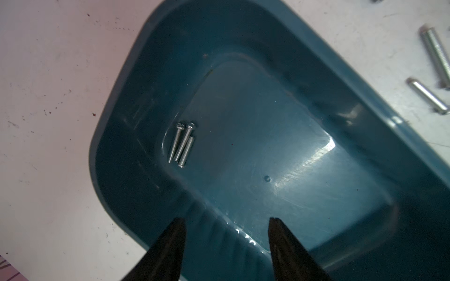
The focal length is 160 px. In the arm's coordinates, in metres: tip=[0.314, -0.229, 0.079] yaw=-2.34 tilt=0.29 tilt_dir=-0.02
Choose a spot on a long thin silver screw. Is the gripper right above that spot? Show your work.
Long thin silver screw: at (180, 127)
Spot straight below the gripper: (238, 174)
Gap right in the picture ~ -0.054 m
Gap up in the picture ~ 0.044 m
Picture right, in the arm's axes = (cos(yaw), sin(yaw)) = (cos(-2.34), sin(-2.34)) = (-0.696, -0.718)
Picture up, in the arm's axes = (-sin(yaw), cos(yaw)) = (0.718, -0.696)
Move = gap right * picture right + gap up * picture up = -0.054 * (-0.696, -0.718) + 0.044 * (0.718, -0.696) = (0.069, 0.008) m
Goal = tip + move = (0.314, -0.229) + (0.069, 0.008) = (0.383, -0.221) m
Length of the move = sqrt(0.069**2 + 0.008**2) = 0.069 m
Lined up (within 0.02 m)? 0.069 >= 0.02, so no
